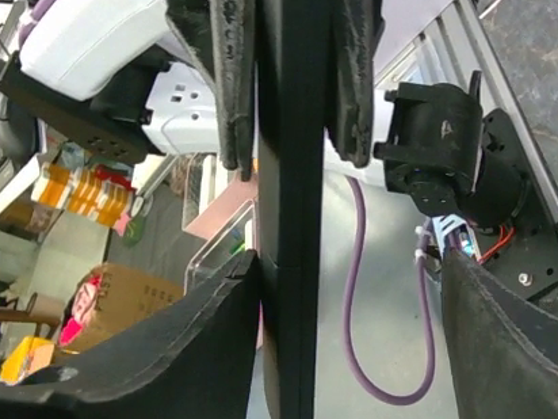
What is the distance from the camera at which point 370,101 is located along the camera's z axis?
10.1 cm

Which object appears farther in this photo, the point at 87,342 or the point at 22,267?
the point at 22,267

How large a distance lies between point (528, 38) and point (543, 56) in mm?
36

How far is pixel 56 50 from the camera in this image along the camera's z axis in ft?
1.334

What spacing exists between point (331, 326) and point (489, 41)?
1.173 ft

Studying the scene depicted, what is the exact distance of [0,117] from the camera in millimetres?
653

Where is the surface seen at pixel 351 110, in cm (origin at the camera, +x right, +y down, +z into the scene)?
(1.3, -1.7, 10.1)

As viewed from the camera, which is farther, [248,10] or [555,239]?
[555,239]

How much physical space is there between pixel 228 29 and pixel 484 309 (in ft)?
0.213

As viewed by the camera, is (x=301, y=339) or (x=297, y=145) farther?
(x=301, y=339)

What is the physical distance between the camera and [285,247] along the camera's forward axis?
11.9 cm

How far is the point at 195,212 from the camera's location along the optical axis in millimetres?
1025

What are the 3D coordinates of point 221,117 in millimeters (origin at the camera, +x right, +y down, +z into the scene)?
(-9, -16, 101)

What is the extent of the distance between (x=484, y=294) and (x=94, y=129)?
1.345 feet

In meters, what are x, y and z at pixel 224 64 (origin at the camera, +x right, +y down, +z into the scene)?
(-0.009, -0.025, 0.101)

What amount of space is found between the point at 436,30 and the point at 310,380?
647 millimetres

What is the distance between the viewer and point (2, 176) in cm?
76.3

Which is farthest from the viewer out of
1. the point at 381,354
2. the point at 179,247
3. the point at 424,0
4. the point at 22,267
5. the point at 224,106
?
the point at 22,267

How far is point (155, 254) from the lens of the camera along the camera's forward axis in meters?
3.611

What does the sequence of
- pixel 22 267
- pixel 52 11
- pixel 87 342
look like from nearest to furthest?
pixel 52 11 < pixel 87 342 < pixel 22 267

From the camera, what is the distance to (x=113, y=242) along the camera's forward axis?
454.0 centimetres

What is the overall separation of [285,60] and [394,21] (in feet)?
2.207

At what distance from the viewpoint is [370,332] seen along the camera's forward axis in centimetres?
59.5
